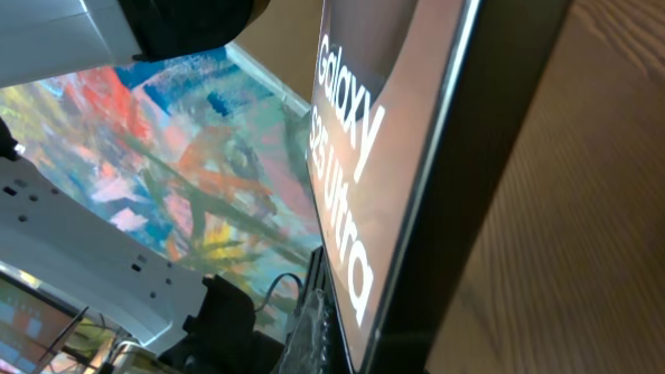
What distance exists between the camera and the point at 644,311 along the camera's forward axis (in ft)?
0.69

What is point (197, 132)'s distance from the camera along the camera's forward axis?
0.96m

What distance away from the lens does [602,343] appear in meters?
0.22

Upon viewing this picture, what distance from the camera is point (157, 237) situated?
1305mm

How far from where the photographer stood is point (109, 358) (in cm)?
131.1

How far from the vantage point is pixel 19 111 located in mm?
1029

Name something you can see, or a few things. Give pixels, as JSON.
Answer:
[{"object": "phone", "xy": [427, 151]}]

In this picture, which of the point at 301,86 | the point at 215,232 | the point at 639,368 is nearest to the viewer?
the point at 639,368

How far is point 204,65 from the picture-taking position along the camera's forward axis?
83.0 centimetres

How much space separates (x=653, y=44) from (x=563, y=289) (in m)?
0.24

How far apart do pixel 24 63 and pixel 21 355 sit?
92.97 inches

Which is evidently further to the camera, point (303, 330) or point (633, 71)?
point (633, 71)

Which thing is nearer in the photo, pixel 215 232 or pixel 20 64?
pixel 20 64

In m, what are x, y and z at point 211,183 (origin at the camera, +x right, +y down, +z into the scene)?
(-0.358, -0.012, 1.070)

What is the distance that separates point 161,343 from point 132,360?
4.122 feet

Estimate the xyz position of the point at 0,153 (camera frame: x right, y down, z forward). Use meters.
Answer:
(-0.243, -0.024, 0.263)

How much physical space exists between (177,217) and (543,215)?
1.14 m

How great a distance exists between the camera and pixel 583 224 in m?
0.27
